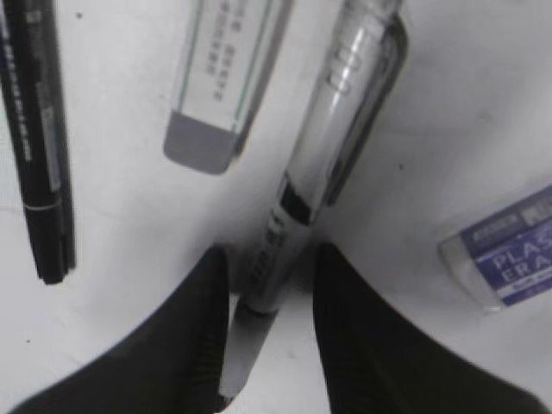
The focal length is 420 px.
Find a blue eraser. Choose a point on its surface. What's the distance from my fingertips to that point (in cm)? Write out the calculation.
Where the fingertips would meet: at (273, 279), depth ≈ 12.1 cm
Blue eraser: at (509, 251), depth ≈ 10.1 cm
Ahead = object depth − fingertip depth = 10.1 − 12.1 = -2.0 cm
Right of the fingertips ≈ 5.6 cm
Down from the fingertips ≈ -1.1 cm
Straight-line distance = √(ahead² + right² + down²) = √((-2.0)² + 5.6² + (-1.1)²) = 6.0 cm
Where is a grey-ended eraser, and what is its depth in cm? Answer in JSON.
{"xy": [221, 77], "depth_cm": 8.4}
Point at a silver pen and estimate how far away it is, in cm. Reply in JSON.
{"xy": [336, 137], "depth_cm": 9.0}
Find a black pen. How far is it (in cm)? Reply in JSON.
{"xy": [39, 146], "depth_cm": 10.1}
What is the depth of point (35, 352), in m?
0.15
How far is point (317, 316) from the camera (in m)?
0.11
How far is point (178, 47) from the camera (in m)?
0.09
